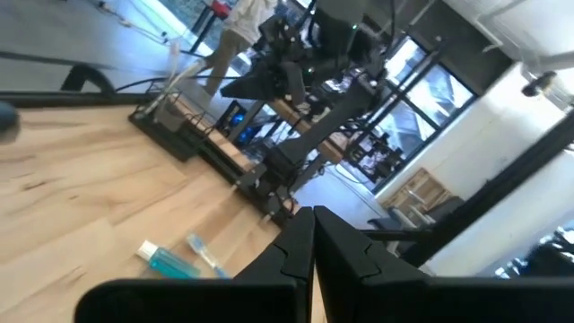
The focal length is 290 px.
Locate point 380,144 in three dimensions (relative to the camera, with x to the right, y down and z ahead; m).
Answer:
(0.697, -0.154, 2.206)

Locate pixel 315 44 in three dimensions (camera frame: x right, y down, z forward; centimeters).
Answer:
(3.9, -17.7, 42.8)

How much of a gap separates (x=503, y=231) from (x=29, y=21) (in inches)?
212.46

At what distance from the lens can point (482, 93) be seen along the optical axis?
3863 millimetres

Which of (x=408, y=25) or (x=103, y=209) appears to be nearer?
(x=103, y=209)

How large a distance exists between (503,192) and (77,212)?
2.410 ft

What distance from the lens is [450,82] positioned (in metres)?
4.029

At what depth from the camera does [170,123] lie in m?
0.598

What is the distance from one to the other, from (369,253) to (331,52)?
41.3cm

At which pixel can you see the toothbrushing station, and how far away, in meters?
[165, 121], 0.597 meters

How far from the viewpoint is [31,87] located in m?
1.721

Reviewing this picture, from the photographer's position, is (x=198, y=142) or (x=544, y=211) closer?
(x=198, y=142)

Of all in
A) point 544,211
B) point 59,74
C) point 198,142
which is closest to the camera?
point 198,142

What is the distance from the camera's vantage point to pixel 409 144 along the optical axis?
429.4 centimetres

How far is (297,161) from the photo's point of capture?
671mm

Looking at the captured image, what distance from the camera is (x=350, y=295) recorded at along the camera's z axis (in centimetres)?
6.4

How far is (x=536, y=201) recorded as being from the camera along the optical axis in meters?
3.579

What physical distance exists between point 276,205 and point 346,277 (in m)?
0.642
